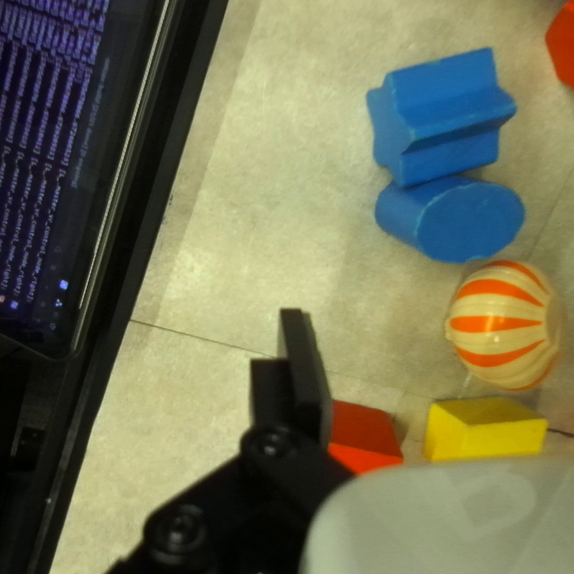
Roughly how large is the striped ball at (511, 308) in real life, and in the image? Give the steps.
True size ≈ 5.1 cm
Opposite edges: (486, 380), (528, 264)
Size in the image = √((528 - 486)² + (380 - 264)²) = 123 px
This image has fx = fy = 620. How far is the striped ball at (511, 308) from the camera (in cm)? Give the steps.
Depth = focal length × true size / size in the image = 620 × 5.1 / 123 = 25.7 cm
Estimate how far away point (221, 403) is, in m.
0.292
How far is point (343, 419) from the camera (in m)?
0.291
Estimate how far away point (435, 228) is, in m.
0.235
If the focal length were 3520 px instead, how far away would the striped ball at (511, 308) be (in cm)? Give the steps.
Depth = focal length × true size / size in the image = 3520 × 5.1 / 123 = 146.0 cm
